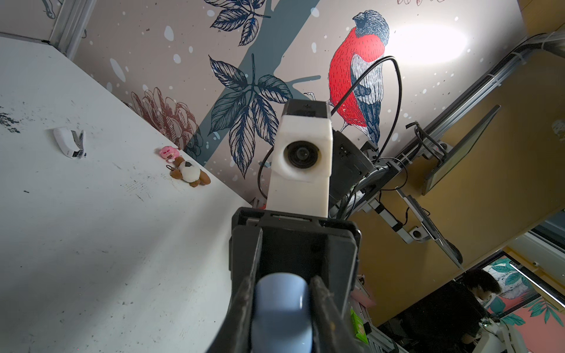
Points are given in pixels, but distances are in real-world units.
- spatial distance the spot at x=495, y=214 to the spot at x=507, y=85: 50.7 centimetres
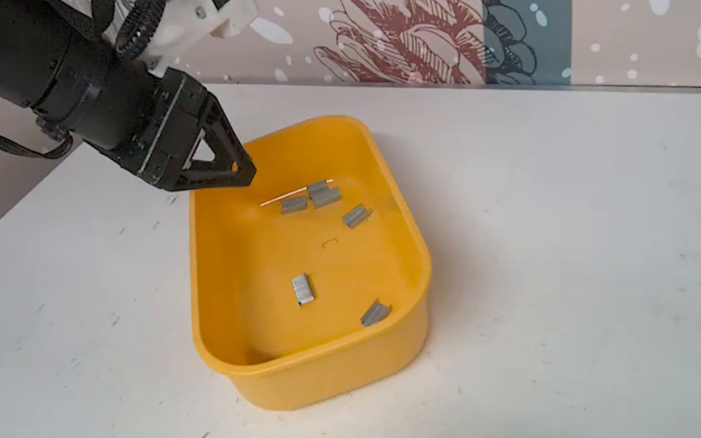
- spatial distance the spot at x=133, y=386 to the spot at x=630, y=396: 34.6 centimetres
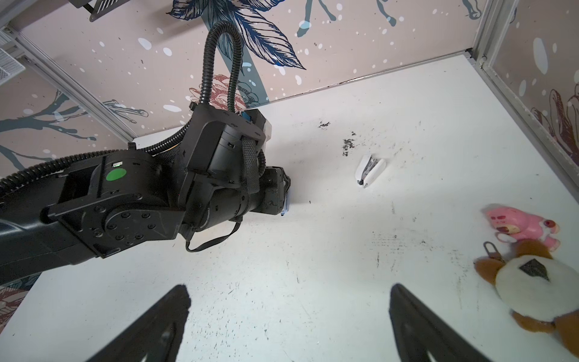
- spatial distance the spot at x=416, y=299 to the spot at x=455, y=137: 40.3 centimetres
